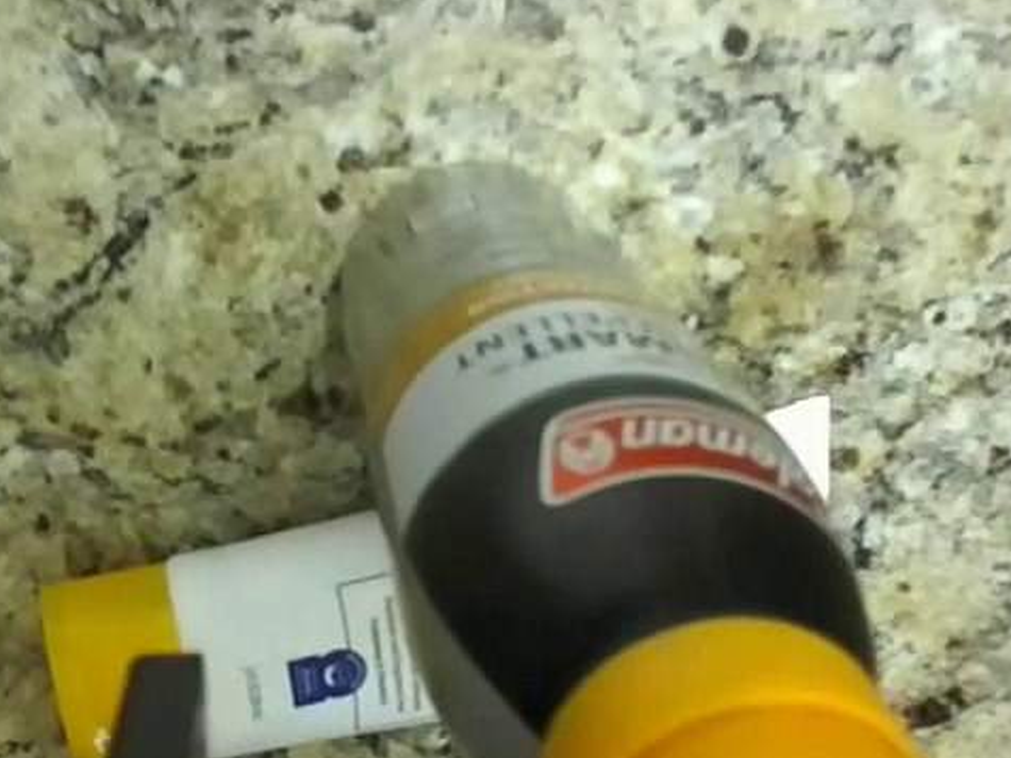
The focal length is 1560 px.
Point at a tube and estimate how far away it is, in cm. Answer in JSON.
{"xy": [288, 610], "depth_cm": 29.9}
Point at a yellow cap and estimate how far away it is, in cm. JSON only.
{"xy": [107, 620], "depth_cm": 29.8}
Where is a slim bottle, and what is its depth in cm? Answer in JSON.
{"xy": [637, 627], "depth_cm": 14.5}
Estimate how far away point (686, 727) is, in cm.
12.9
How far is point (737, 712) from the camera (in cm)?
12.9
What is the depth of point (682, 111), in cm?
29.0
